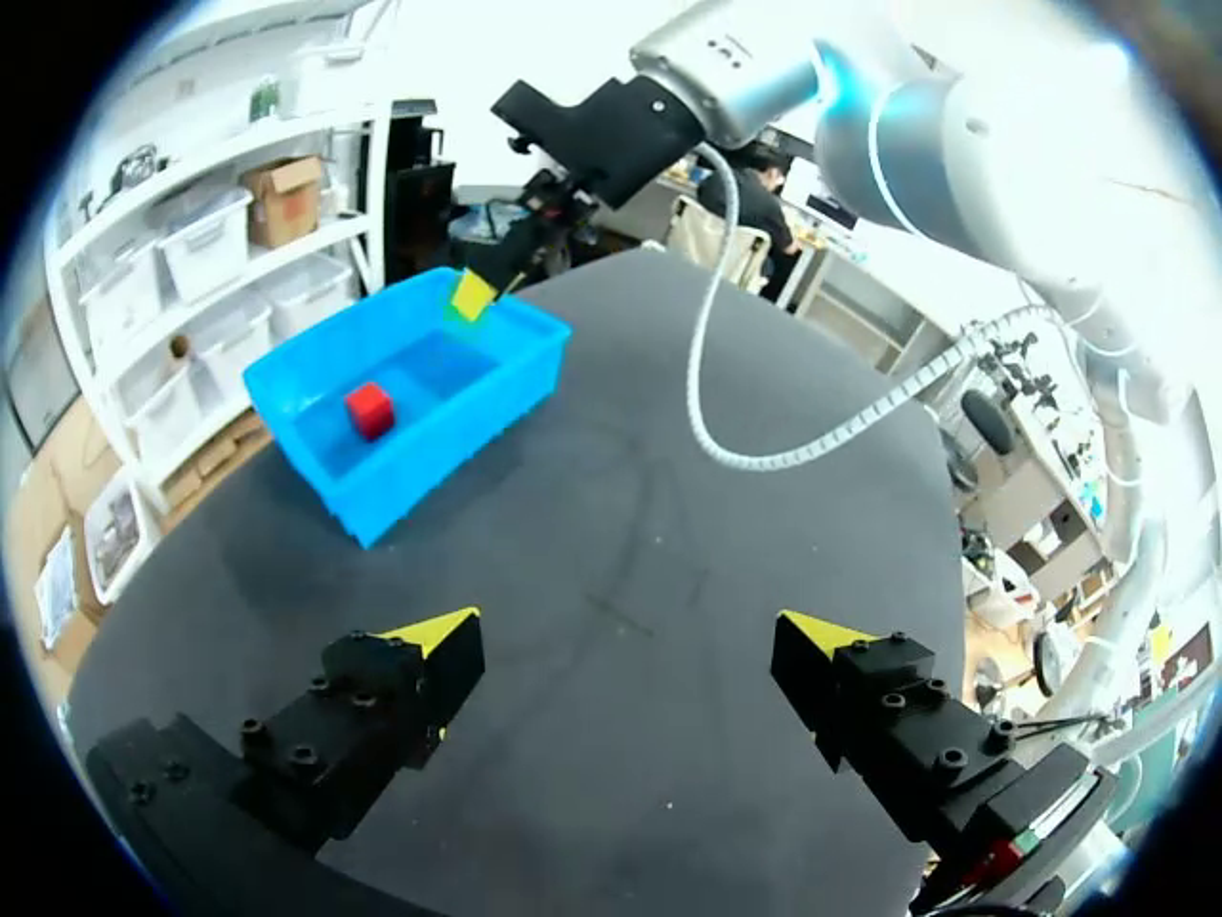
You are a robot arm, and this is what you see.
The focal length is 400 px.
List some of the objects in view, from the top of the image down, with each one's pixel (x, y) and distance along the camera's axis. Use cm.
- beige chair: [694, 232]; 156.4 cm
- white shelving unit: [841, 295]; 240.8 cm
- blue plastic bin: [455, 384]; 33.4 cm
- red cube: [369, 407]; 25.3 cm

